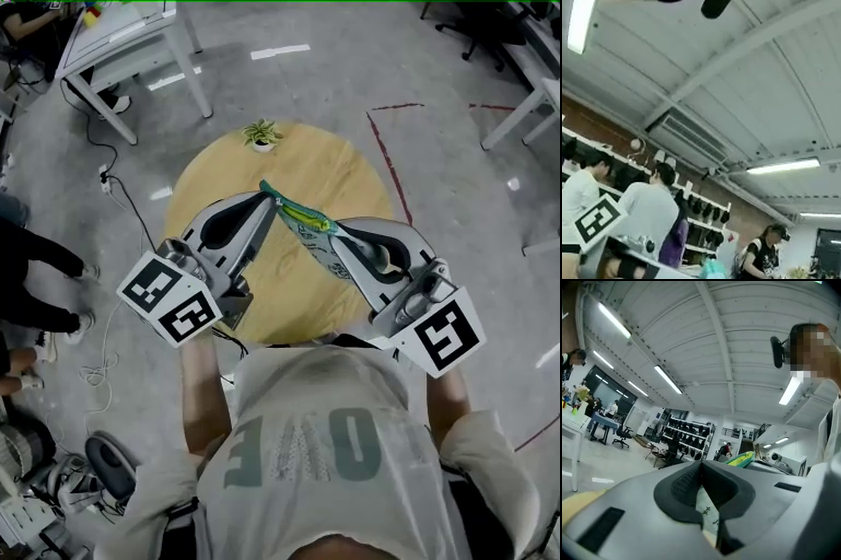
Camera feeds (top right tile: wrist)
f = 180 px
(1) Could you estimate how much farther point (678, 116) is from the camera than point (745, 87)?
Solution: roughly 0.64 m
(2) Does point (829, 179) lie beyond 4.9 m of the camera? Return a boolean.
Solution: false
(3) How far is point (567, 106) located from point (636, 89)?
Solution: roughly 1.20 m
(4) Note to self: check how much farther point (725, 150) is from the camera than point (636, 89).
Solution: roughly 0.55 m
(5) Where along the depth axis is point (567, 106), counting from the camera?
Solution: roughly 2.77 m
